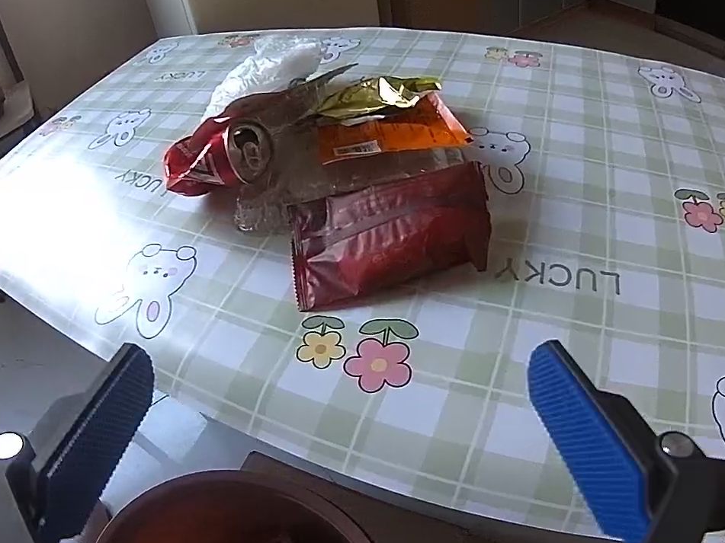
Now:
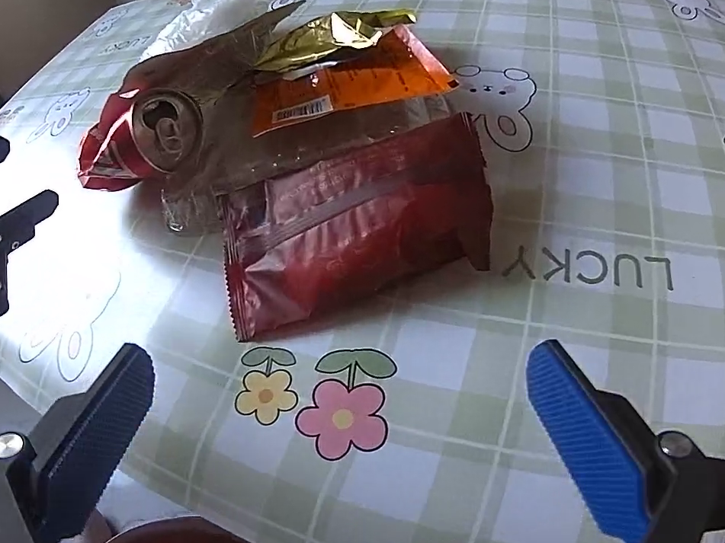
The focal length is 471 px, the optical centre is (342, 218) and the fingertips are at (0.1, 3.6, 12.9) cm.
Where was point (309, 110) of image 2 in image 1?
[362, 149]
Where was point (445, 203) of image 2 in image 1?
[458, 222]
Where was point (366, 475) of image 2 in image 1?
[395, 403]
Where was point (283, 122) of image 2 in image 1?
[342, 157]
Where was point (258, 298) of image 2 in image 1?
[318, 280]
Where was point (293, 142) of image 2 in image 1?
[348, 171]
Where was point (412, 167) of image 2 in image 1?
[437, 196]
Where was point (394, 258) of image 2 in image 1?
[421, 256]
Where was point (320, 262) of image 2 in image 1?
[368, 256]
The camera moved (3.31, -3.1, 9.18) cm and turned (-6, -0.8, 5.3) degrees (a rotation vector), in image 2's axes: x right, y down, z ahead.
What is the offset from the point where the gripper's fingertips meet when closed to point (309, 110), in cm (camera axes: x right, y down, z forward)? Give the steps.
Same point in image 1: (362, 149)
Lens distortion: small
Without the rotation = (362, 149) rotated by (6, 0.8, -5.3) degrees = (360, 96)
Shift in x = 360 − 309 = 51 px
Pixels from centre = 360 − 342 = 18 px
Depth = (focal length × move right − pixels from centre × move ahead) / shift = (471 × 3.31 − 18 × 9.18) / 51 = (1559.01 − 165.24) / 51 = 1393.77 / 51 = 27.3 cm
Right of the camera ≈ -1.9 cm
Down from the camera ≈ -6.5 cm
Offset = (right, down, depth) − fingertips = (-1.9, -6.5, 27.3) − (0.1, 3.6, 12.9) = (-2.0, -10.1, 14.4) cm
Between the fingers? no
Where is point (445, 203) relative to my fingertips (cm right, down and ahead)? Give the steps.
Same point in image 1: (458, 222)
Lens distortion: small
Without the rotation = (458, 222) rotated by (6, 0.8, -5.3) degrees = (463, 161)
Shift in y = 161 − 203 = -42 px
Pixels from centre = 161 − 218 = -57 px
Depth = (focal length × move down − pixels from centre × move ahead) / shift = (471 × (-3.1) − (-57) × 9.18) / (-42) = (-1460.1 − (-523.26)) / (-42) = -936.84 / (-42) = 22.3 cm
Right of the camera = (x − centre x) × depth / focal length = (445 − 342) × 22.3 / 471 = 4.9 cm
Down from the camera = (y − centre y) × depth / focal length = (203 − 218) × 22.3 / 471 = -0.7 cm
Offset = (right, down, depth) − fingertips = (4.9, -0.7, 22.3) − (0.1, 3.6, 12.9) = (4.8, -4.3, 9.4) cm
Between the fingers? no
